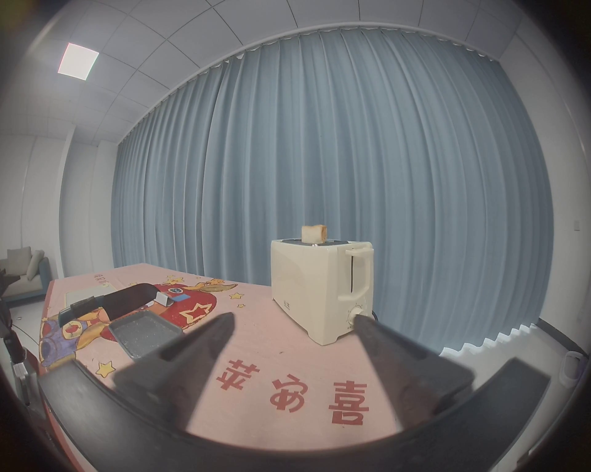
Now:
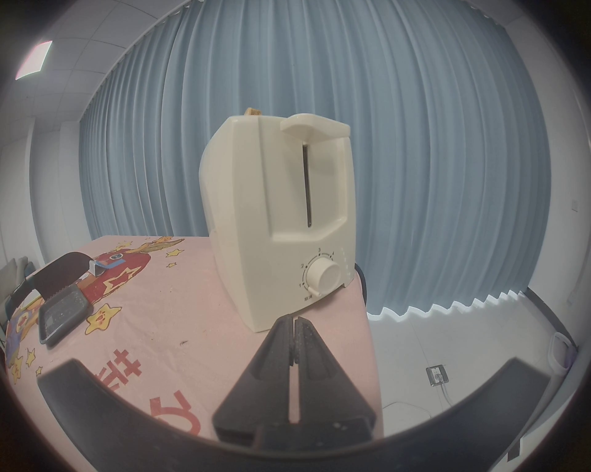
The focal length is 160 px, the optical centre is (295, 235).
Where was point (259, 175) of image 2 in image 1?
[336, 274]
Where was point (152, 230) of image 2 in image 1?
[182, 264]
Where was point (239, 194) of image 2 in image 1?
[328, 281]
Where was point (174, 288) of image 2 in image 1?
[256, 323]
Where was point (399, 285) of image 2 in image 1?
[410, 330]
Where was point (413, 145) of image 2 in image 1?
[420, 206]
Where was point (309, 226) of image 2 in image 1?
[351, 292]
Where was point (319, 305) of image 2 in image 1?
[352, 333]
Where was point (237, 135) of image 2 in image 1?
[329, 257]
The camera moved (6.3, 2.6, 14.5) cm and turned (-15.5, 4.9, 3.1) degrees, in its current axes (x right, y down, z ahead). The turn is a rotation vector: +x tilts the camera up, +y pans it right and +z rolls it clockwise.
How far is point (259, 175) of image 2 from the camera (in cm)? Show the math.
Match in image 1: (336, 274)
Lens distortion: small
Without the rotation = (336, 274) rotated by (15.5, -4.9, -3.1) degrees = (322, 228)
Parallax in x = 322 - 259 = 63 px
Pixels from centre = 322 - 295 = 27 px
Depth = (focal length × move right - pixels from centre × move ahead) / parallax = (160 × 6.3 - 27 × 14.5) / 63 = (1008 - 391.5) / 63 = 616.5 / 63 = 9.8 cm
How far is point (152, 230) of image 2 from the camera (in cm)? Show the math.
Match in image 1: (182, 264)
Lens distortion: too large to triangulate
Estimated depth ≈ 107.7 cm
